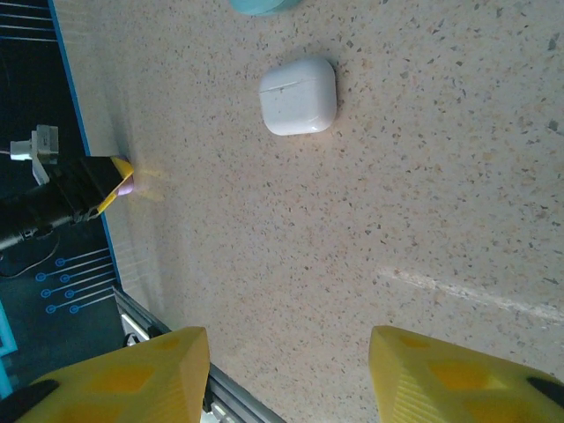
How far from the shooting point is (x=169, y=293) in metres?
0.522

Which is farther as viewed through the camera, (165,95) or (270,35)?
(165,95)

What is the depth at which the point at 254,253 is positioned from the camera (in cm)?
32.5

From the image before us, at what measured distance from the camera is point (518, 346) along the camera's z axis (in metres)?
0.171

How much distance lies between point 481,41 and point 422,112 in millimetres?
39

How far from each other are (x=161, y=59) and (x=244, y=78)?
0.144 m

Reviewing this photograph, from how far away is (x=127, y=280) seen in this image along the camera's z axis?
685 millimetres

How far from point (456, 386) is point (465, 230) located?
0.123m

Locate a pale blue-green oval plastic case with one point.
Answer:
(263, 4)

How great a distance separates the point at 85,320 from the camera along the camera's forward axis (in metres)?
0.756

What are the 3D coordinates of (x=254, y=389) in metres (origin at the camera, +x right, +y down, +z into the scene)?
(-0.033, 0.200, 0.393)

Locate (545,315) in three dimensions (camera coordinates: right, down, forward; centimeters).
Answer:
(12.2, 4.7, 15.9)

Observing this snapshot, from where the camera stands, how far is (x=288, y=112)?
219 millimetres

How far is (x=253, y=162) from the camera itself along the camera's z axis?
29.2 centimetres

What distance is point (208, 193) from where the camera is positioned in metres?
0.360

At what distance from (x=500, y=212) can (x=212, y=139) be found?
24.8 cm

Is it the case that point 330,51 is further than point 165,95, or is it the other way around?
point 165,95

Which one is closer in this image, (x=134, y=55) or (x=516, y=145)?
(x=516, y=145)
